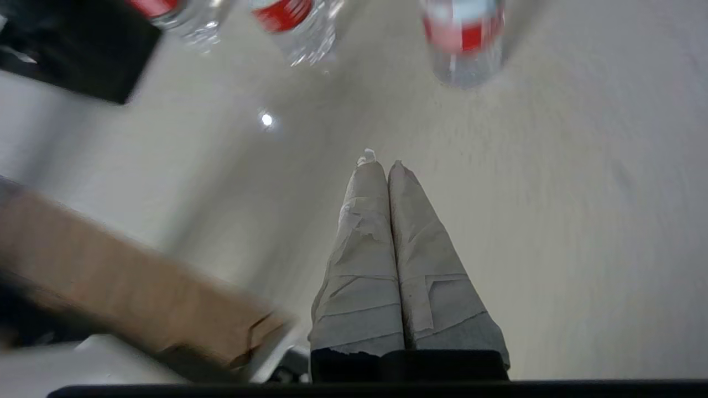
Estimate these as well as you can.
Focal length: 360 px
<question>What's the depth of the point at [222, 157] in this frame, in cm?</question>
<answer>About 41.3 centimetres</answer>
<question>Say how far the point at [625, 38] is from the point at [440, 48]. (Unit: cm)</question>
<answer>About 16.5 centimetres</answer>
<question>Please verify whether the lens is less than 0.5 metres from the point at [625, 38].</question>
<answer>Yes</answer>
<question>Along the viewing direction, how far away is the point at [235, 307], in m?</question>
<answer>About 0.357 metres</answer>
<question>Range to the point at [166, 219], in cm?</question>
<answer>About 41.5 centimetres</answer>
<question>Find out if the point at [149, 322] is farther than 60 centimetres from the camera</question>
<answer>No</answer>
